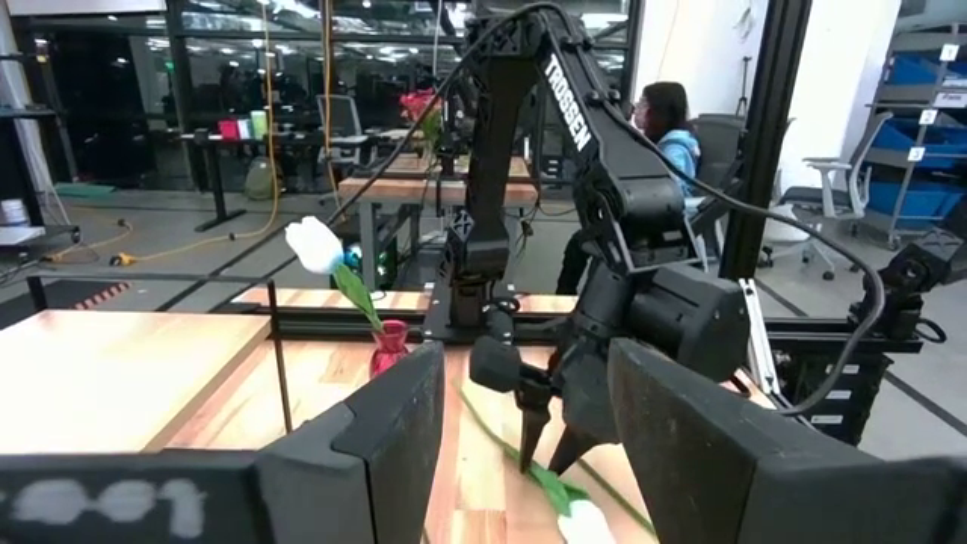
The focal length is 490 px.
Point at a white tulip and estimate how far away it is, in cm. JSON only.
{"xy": [313, 242], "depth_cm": 38.9}
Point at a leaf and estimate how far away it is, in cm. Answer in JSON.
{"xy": [351, 286], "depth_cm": 42.9}
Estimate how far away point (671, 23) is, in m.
4.280
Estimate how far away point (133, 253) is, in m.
3.358
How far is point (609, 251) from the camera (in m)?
0.359
